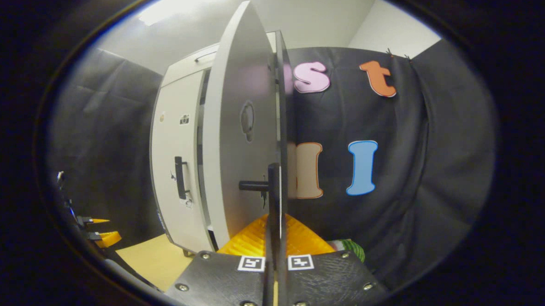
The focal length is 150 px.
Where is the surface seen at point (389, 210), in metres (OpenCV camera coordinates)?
(0.560, 0.312, 0.487)

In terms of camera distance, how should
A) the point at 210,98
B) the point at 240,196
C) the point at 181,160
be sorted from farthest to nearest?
the point at 181,160 > the point at 240,196 > the point at 210,98

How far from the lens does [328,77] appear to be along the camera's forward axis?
1.805 feet

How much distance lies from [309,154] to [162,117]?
1.842 ft

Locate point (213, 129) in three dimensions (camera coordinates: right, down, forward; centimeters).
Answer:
(-4.3, -1.9, 9.9)

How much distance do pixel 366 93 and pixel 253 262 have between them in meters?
0.708

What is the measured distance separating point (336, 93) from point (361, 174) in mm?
401

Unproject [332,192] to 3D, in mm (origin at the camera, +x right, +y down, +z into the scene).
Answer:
(249, 184, 556)

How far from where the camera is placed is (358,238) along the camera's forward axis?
0.531 meters

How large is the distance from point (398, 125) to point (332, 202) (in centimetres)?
48.4

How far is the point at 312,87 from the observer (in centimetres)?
56.5

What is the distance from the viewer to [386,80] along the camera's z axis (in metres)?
0.454

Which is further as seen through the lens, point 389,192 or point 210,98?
point 389,192

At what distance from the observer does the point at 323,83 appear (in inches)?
21.86

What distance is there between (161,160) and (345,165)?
2.192ft

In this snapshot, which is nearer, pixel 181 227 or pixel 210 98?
pixel 210 98

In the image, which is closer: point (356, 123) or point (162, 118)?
point (162, 118)

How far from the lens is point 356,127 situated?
52.2 cm

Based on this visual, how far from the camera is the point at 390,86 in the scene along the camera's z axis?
1.475ft

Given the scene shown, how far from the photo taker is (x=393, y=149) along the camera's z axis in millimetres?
476

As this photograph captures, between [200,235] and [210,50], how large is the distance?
26.96 inches

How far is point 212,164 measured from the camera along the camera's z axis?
0.325 feet

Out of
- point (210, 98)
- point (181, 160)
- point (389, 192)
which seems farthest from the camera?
point (389, 192)
